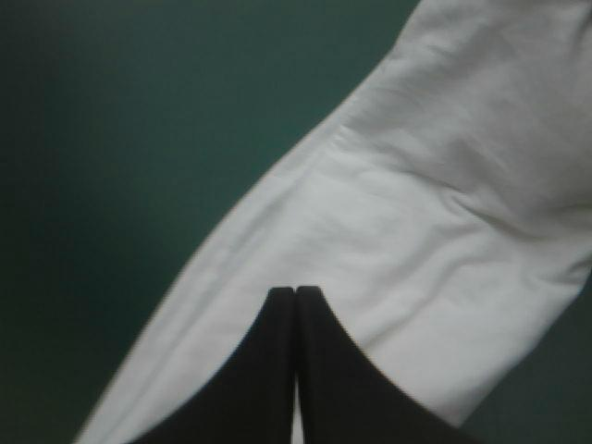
### How far into the scene is pixel [227, 292], counting from the camera?
Around 26.5 centimetres

### Is distance camera to pixel [530, 19] smaller than 10 centimetres? Answer yes or no.
No

### How far into the scene is pixel [282, 141], counting from the camera?
Around 29.0 centimetres

### Give the 3D distance separating the T-shirt located at [416, 213] and pixel [34, 338].
Around 23.4 centimetres

